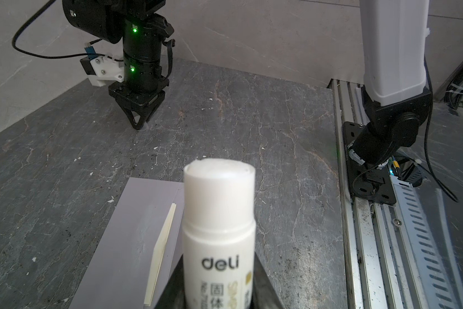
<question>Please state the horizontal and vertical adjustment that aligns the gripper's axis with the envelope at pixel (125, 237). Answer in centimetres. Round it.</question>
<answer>left by 14 centimetres, down by 13 centimetres</answer>
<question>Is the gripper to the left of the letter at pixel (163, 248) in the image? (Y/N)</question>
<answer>N</answer>
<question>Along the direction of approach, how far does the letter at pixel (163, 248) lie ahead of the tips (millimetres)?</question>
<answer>125 millimetres</answer>
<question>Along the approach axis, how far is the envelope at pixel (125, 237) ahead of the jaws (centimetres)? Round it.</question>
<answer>14 centimetres</answer>
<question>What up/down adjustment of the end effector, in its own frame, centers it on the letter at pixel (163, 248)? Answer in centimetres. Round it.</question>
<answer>down by 14 centimetres</answer>
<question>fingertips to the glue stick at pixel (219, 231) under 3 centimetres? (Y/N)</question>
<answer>N</answer>
